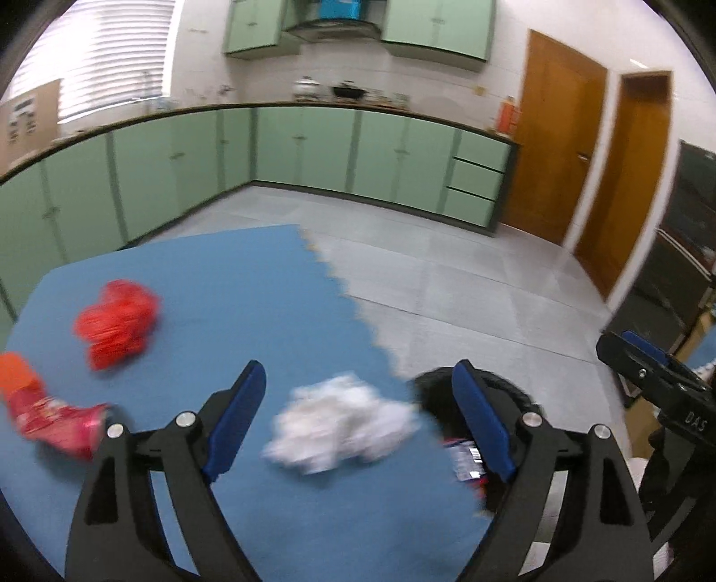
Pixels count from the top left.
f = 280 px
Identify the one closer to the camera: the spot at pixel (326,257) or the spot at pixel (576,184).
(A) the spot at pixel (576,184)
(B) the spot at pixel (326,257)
B
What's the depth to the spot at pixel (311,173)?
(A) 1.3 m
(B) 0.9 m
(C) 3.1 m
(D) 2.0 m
D
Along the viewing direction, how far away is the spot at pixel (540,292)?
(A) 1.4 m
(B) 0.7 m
A
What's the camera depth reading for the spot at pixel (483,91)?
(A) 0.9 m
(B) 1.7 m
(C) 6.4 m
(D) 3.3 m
B
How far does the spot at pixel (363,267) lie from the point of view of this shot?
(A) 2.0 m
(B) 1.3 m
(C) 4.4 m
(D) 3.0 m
B
